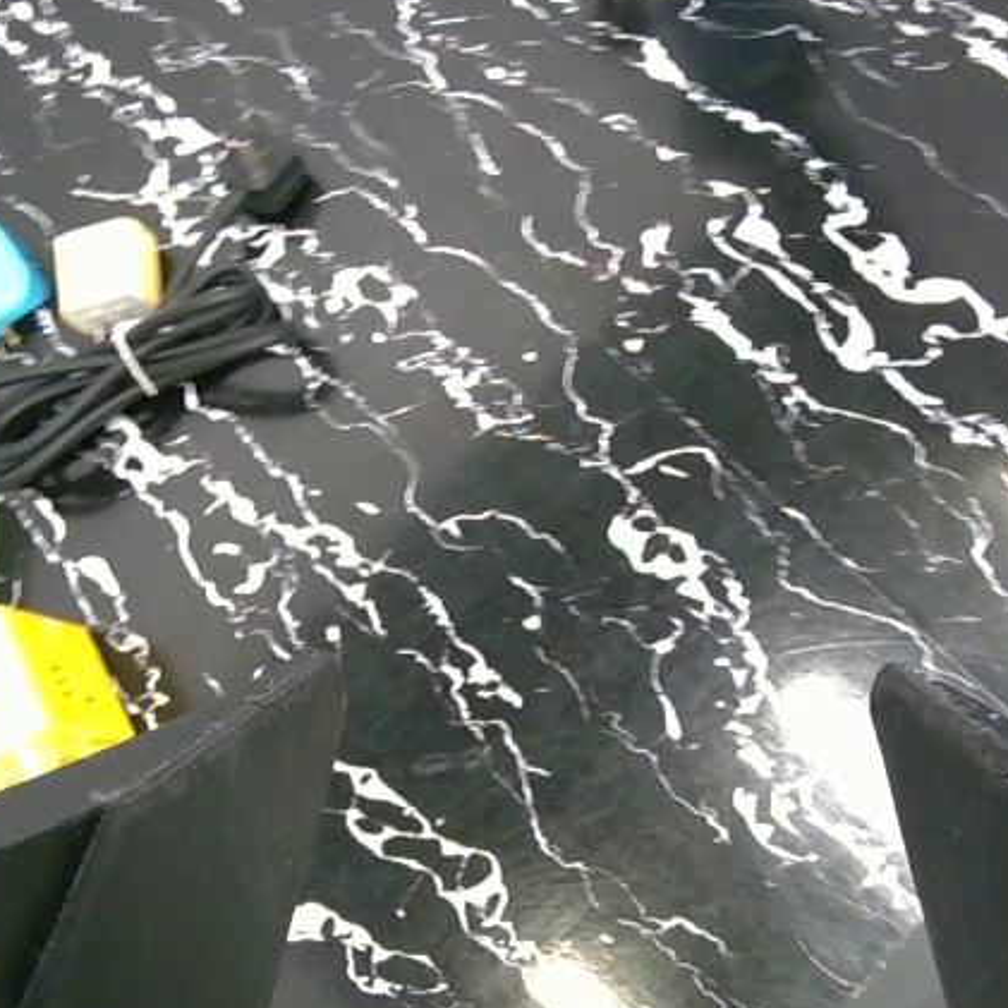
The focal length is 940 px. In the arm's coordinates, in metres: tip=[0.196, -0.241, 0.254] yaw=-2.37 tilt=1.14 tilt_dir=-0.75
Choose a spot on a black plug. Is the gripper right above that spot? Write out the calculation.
Black plug: pixel (264, 168)
Spot straight below the gripper: (680, 772)
Offset right in the image ~ -0.200 m
Offset up in the image ~ 0.285 m
Image right, in the arm's axes = (cos(yaw), sin(yaw)) = (cos(-2.37), sin(-2.37)) = (-0.717, -0.697)
Image up, in the arm's axes = (-sin(yaw), cos(yaw)) = (0.697, -0.717)
Move = offset right * image right + offset up * image up = -0.200 * (-0.717, -0.697) + 0.285 * (0.697, -0.717) = (0.342, -0.065) m
Target = tip + move = (0.196, -0.241) + (0.342, -0.065) = (0.538, -0.306) m
Distance to move = sqrt(0.342**2 + (-0.065)**2) = 0.348 m
Lined up (within 0.02 m)? 0.348 >= 0.02, so no
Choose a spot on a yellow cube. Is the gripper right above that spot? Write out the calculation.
Yellow cube: pixel (8, 700)
Spot straight below the gripper: (680, 772)
Offset right in the image ~ -0.259 m
Offset up in the image ~ 0.022 m
Image right, in the arm's axes = (cos(yaw), sin(yaw)) = (cos(-2.37), sin(-2.37)) = (-0.717, -0.697)
Image up, in the arm's axes = (-sin(yaw), cos(yaw)) = (0.697, -0.717)
Move = offset right * image right + offset up * image up = -0.259 * (-0.717, -0.697) + 0.022 * (0.697, -0.717) = (0.201, 0.165) m
Target = tip + move = (0.196, -0.241) + (0.201, 0.165) = (0.397, -0.076) m
Distance to move = sqrt(0.201**2 + 0.165**2) = 0.260 m
Lined up (within 0.02 m)? 0.260 >= 0.02, so no
